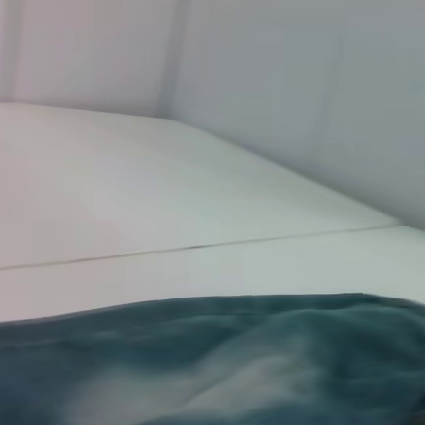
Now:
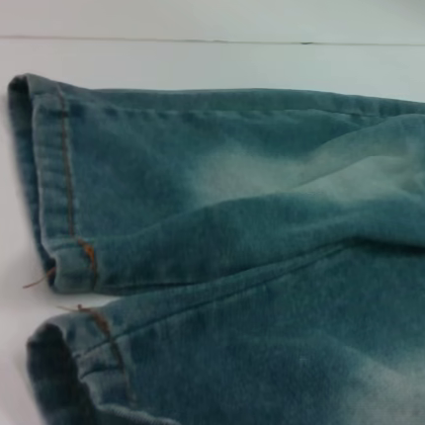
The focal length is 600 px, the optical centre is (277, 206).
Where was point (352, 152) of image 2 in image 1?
[239, 358]
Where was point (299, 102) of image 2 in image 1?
[187, 310]
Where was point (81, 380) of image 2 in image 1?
out of view
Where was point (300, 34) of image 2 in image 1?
[191, 238]
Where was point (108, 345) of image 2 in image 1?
out of view
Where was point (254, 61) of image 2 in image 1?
[143, 272]
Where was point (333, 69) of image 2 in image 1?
[224, 270]
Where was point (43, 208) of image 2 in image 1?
out of view
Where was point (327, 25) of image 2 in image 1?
[218, 226]
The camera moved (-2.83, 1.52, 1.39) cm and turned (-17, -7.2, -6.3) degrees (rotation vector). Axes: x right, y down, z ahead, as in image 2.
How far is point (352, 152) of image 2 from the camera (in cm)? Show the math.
Same point in image 1: (239, 358)
Lens distortion: small
Without the rotation = (239, 358) rotated by (17, 7.2, 6.3) degrees = (309, 176)
Shift in x = 309 - 352 = -43 px
Pixels from centre = 309 - 277 = 32 px
Depth = (focal length * move right - pixels from centre * move ahead) / shift = (600 * (-2.83) - 32 * 1.39) / (-43) = (-1698 - 44.48) / (-43) = -1742.48 / (-43) = 40.5 cm
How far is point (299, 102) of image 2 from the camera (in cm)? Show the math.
Same point in image 1: (187, 310)
Lens distortion: small
Without the rotation = (187, 310) rotated by (17, 7.2, 6.3) degrees = (263, 124)
Shift in x = 263 - 299 = -36 px
Pixels from centre = 263 - 277 = -14 px
Depth = (focal length * move right - pixels from centre * move ahead) / shift = (600 * (-2.83) - (-14) * 1.39) / (-36) = (-1698 - (-19.46)) / (-36) = -1678.54 / (-36) = 46.6 cm
